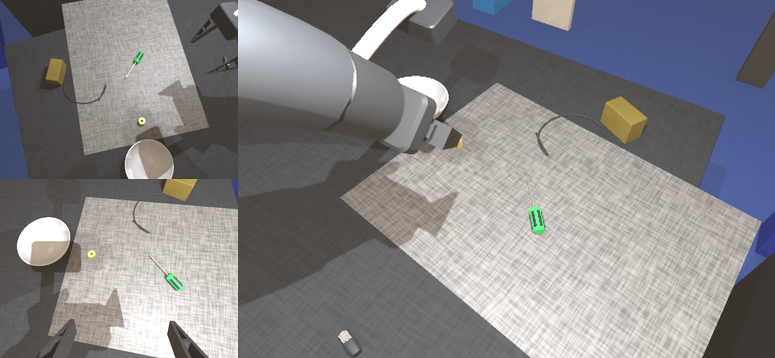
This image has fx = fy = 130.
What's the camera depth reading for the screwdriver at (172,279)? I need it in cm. It's roughly 31.3cm from the lens.
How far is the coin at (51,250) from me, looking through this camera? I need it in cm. Depth: 36.3cm.
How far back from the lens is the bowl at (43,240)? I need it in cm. Approximately 37.5cm.
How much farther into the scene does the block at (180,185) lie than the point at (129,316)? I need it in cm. Approximately 5.5cm.
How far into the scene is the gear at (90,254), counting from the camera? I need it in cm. Approximately 35.0cm.
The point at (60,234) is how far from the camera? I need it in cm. Approximately 37.4cm.
